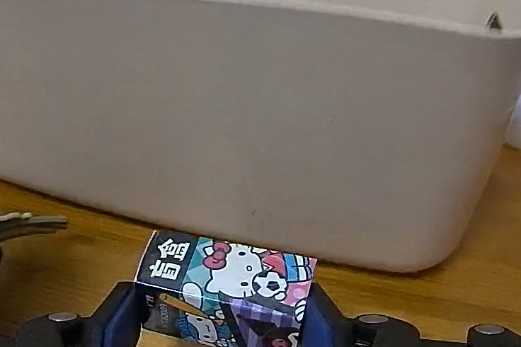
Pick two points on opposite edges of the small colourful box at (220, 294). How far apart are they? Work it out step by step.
Real size ≈ 2.9 cm
Edges: (210, 345), (231, 242)
Size in the image = √((231 − 210)² + (345 − 242)²) = 105 px
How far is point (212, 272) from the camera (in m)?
0.134
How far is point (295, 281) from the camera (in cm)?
13.3
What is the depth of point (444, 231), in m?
0.198
